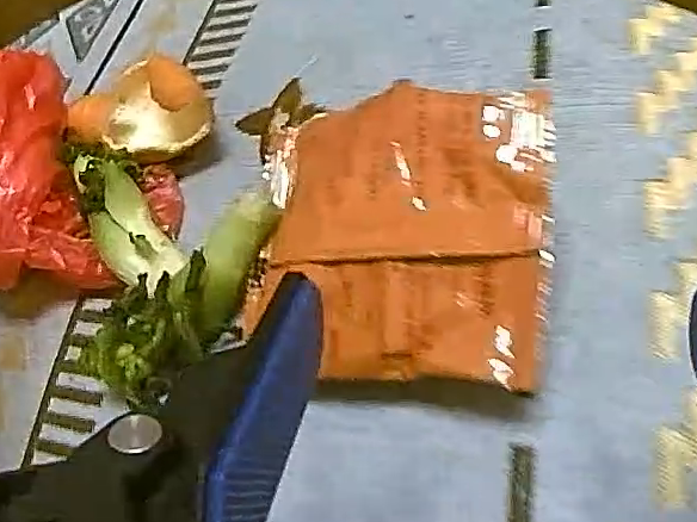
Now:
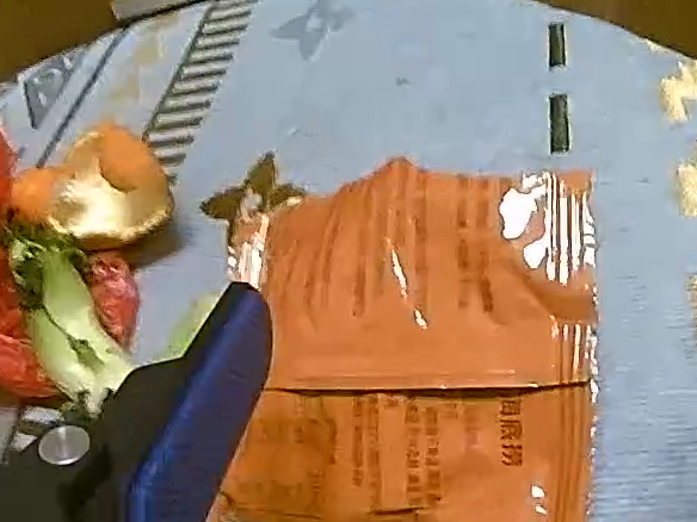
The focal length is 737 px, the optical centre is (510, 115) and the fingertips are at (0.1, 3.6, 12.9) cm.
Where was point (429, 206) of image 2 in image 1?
[427, 118]
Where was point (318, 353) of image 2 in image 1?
[337, 232]
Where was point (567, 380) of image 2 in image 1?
[528, 249]
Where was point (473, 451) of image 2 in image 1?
[455, 304]
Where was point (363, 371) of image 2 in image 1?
[373, 244]
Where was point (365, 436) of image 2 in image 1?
[374, 295]
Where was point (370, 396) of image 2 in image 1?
[378, 263]
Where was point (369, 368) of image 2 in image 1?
[378, 242]
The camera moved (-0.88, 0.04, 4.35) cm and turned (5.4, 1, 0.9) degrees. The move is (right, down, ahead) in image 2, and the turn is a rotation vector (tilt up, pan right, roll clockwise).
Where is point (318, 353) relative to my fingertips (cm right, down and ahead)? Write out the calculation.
In image 1: (337, 232)
Lens distortion: too large to triangulate
Depth by eye ≈ 14.3 cm
Right of the camera ≈ -4.0 cm
Down from the camera ≈ 4.9 cm
From the fingertips = (right, down, depth) − fingertips = (-4.0, 4.9, 14.3) − (0.1, 3.6, 12.9) = (-4.1, 1.3, 1.4) cm
Between the fingers? maybe
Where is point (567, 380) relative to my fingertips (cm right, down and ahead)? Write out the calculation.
In image 1: (528, 249)
Lens distortion: too large to triangulate
Depth by eye ≈ 12.8 cm
Right of the camera ≈ 1.0 cm
Down from the camera ≈ 4.8 cm
From the fingertips = (right, down, depth) − fingertips = (1.0, 4.8, 12.8) − (0.1, 3.6, 12.9) = (0.9, 1.2, -0.1) cm
Between the fingers? maybe
